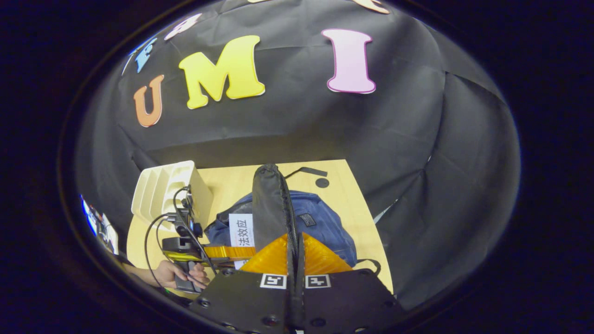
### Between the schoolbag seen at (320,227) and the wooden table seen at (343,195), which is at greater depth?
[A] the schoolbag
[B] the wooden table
B

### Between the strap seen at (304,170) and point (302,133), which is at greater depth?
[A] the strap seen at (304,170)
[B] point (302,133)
A

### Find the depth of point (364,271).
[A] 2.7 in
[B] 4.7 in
A

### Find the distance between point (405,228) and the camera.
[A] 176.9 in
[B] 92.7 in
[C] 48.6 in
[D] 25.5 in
D

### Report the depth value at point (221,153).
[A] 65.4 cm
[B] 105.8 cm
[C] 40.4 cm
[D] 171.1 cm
A

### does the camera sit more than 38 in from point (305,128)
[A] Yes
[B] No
B

